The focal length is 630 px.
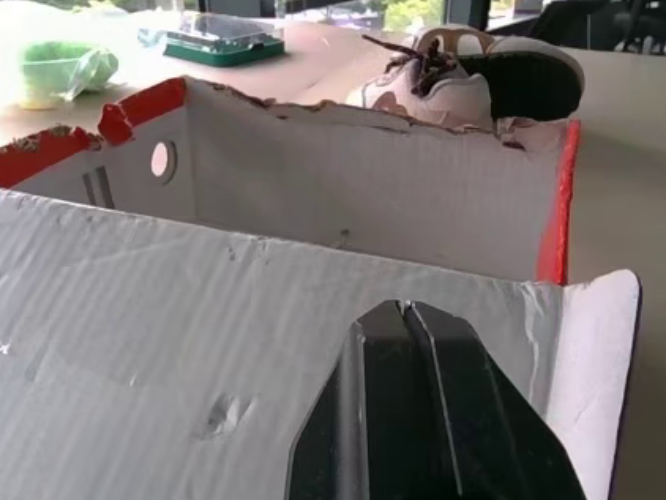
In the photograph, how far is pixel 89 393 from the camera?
0.13m

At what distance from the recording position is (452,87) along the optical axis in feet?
1.25

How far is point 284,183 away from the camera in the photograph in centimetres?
31.4

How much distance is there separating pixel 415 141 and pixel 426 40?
0.573ft

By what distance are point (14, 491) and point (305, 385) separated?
0.06 metres

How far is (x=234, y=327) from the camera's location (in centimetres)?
13.2

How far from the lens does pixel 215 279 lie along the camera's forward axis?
140 mm

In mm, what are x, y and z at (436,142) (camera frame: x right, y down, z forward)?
(45, -47, 275)

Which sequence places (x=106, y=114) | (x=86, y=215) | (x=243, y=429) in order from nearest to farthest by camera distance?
1. (x=243, y=429)
2. (x=86, y=215)
3. (x=106, y=114)

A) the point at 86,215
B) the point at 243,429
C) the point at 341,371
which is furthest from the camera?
the point at 86,215

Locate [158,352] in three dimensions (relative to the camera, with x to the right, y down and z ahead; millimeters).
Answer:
(-37, 22, 131)

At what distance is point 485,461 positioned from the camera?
59 mm

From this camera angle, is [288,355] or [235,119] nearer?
[288,355]

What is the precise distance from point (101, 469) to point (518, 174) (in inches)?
8.18

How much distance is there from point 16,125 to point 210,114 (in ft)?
0.89

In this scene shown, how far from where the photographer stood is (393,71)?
0.43 meters

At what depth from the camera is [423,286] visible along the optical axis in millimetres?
133

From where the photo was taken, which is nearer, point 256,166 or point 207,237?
point 207,237

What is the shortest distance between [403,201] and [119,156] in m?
0.13

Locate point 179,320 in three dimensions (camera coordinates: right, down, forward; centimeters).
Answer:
(-3.4, 1.6, 13.5)

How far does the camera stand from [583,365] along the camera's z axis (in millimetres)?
112

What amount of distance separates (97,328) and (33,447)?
2.8 centimetres

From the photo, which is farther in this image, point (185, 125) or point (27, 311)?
point (185, 125)
